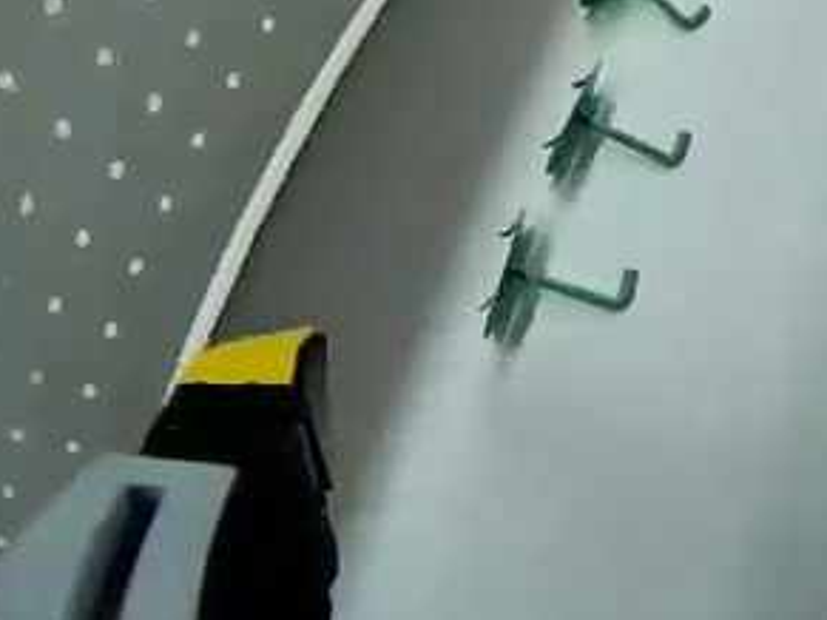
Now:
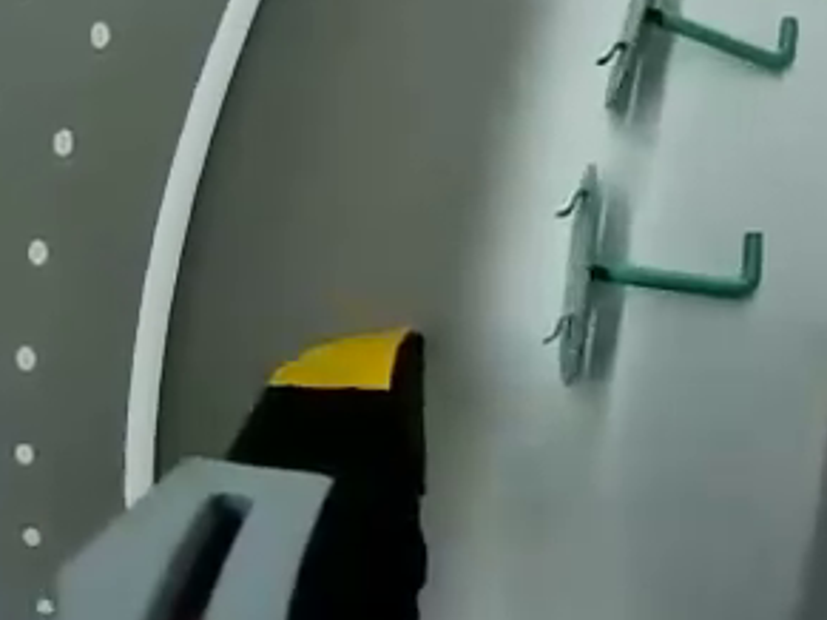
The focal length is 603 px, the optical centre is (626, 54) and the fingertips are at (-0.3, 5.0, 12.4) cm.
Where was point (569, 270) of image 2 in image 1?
[503, 271]
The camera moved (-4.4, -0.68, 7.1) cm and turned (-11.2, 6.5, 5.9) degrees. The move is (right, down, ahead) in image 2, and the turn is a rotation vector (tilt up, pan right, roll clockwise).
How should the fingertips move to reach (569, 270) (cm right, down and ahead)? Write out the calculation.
In image 1: (503, 271)
Lens distortion: small
Without the rotation = (503, 271) rotated by (11.2, -6.5, -5.9) degrees = (455, 164)
Shift in x = 455 - 569 = -114 px
Pixels from centre = 455 - 626 = -171 px
Depth = (focal length * move right - pixels from centre * move ahead) / shift = (603 * (-4.4) - (-171) * 7.1) / (-114) = (-2653.2 - (-1214.1)) / (-114) = -1439.1 / (-114) = 12.6 cm
Right of the camera: about -1.2 cm
Down from the camera: about 4.7 cm
Offset = (right, down, depth) - fingertips = (-1.2, 4.7, 12.6) - (-0.3, 5.0, 12.4) = (-0.9, -0.3, 0.2) cm
Between the fingers? yes
